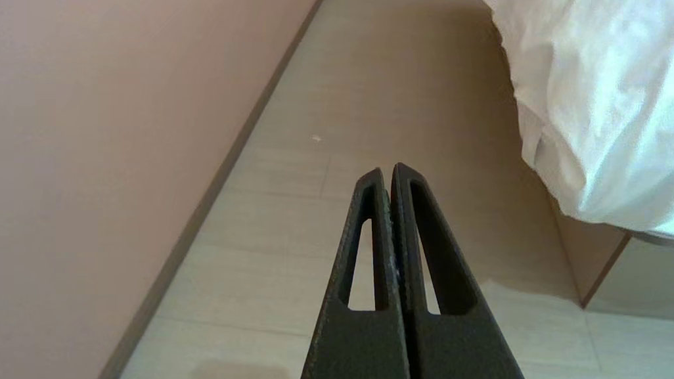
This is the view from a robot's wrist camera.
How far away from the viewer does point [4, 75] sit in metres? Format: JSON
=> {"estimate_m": 0.501}
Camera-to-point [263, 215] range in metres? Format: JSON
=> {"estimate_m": 1.063}
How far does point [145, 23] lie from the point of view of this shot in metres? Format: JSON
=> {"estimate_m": 0.758}
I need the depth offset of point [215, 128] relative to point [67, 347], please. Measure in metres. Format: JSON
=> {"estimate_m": 0.445}
